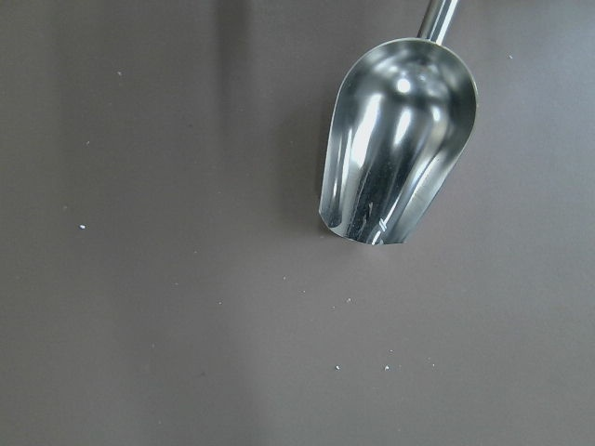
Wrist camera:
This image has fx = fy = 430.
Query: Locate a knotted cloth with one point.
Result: I can't tell, because I don't see any knotted cloth.
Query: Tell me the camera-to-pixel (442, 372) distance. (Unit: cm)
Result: 34.8 cm or so.
